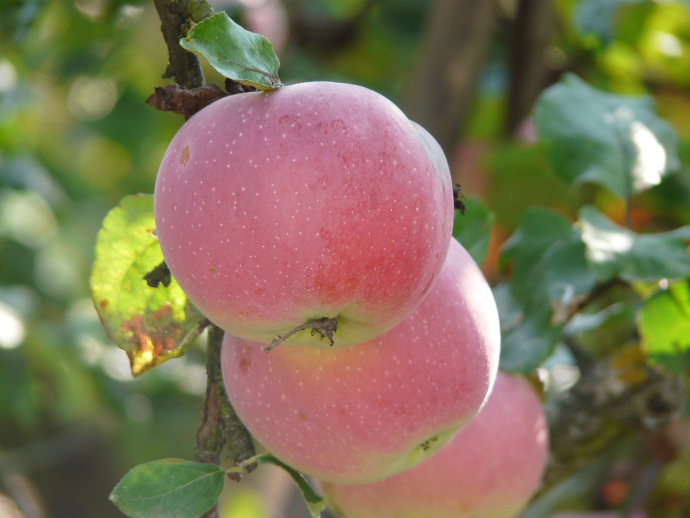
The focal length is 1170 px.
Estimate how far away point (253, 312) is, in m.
0.282
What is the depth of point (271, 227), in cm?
27.4
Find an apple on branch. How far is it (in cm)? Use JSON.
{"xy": [305, 212], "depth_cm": 27.3}
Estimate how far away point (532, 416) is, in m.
0.397
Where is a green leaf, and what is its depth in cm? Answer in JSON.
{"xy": [130, 291], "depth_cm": 34.1}
